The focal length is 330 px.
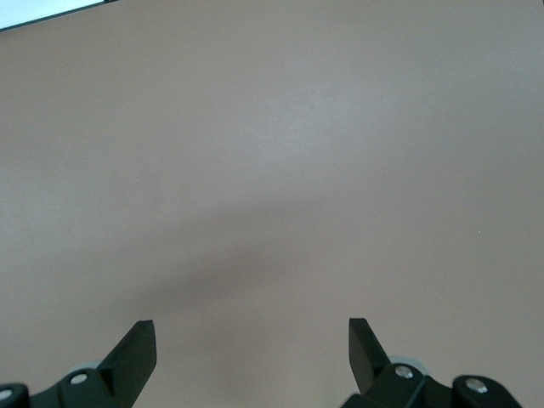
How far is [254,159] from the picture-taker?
61.0 cm

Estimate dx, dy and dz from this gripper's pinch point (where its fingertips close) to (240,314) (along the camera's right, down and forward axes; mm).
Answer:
(-54, 155, 481)

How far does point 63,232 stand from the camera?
62.1 centimetres

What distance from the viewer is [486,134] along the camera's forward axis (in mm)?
609

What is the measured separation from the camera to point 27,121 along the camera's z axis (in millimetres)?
596

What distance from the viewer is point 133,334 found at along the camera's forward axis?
0.440 feet

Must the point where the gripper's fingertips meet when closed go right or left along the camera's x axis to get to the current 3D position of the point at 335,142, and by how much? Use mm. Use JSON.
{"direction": "right", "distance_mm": 124}

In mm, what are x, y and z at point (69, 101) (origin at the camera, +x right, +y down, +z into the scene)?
(-373, -189, 592)

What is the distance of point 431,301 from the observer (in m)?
0.646

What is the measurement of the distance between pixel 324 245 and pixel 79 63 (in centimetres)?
55.8

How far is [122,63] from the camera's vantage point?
586mm

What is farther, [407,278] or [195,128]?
[407,278]

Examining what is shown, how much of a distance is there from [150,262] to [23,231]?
0.246 metres

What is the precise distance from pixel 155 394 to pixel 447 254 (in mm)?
646

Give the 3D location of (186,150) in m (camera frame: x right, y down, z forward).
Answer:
(-0.162, -0.101, 0.607)

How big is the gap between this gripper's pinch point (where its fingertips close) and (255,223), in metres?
0.462

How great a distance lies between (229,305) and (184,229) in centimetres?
17.3

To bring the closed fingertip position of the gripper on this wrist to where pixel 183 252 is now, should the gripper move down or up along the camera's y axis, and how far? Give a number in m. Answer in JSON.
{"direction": "down", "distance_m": 0.030}

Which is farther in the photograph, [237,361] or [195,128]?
[237,361]

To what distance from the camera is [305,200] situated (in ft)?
2.035

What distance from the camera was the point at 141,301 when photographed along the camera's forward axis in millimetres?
639

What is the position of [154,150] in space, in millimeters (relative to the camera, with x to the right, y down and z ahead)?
(-221, -101, 606)

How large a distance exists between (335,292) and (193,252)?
286mm

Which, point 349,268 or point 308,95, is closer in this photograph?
point 308,95

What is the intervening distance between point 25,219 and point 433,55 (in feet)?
2.685
